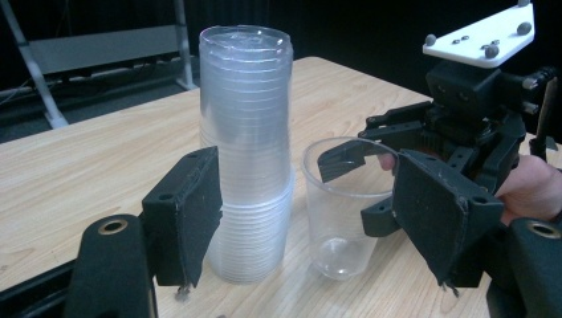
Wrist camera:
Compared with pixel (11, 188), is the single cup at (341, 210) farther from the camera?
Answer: no
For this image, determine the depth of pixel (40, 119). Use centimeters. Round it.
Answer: 146 cm
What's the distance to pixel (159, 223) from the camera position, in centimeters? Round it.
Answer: 7 cm
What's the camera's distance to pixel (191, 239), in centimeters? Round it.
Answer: 8 cm
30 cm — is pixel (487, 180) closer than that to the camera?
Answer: yes
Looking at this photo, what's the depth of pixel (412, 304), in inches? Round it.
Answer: 9 in
